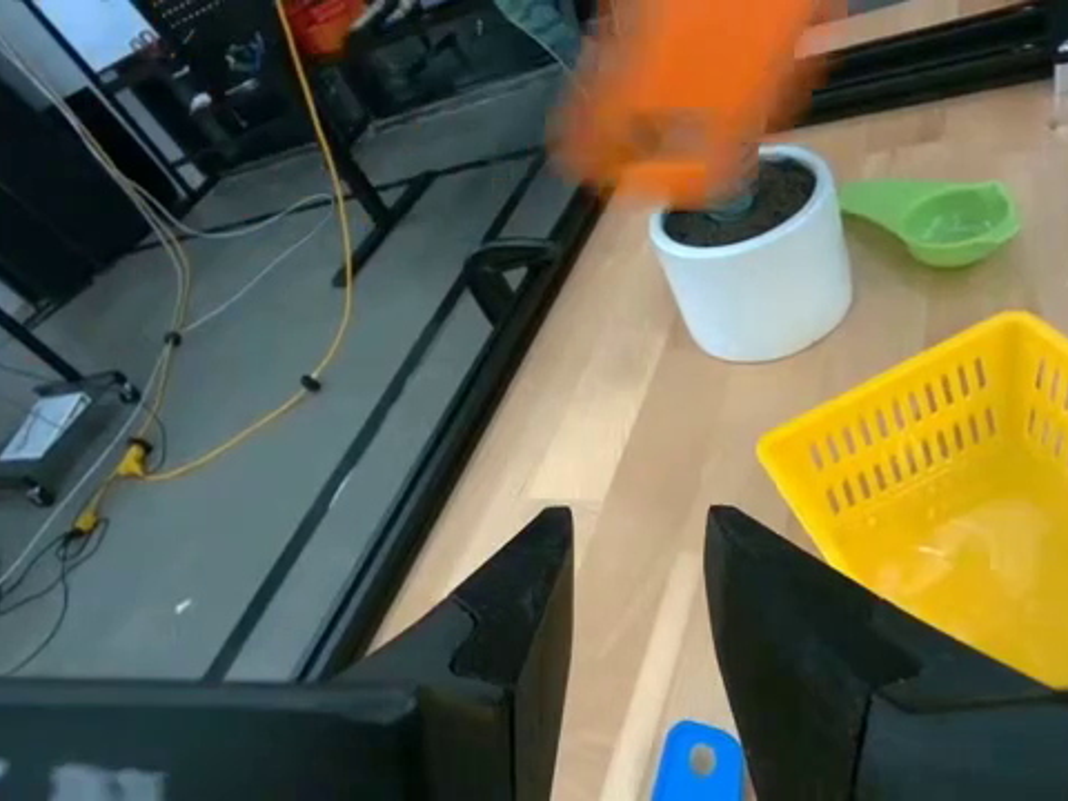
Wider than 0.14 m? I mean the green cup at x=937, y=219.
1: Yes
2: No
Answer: 2
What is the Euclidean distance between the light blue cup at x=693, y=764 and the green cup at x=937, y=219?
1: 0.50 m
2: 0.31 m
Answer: 2
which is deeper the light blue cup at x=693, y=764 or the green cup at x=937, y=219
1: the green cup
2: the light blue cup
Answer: 1
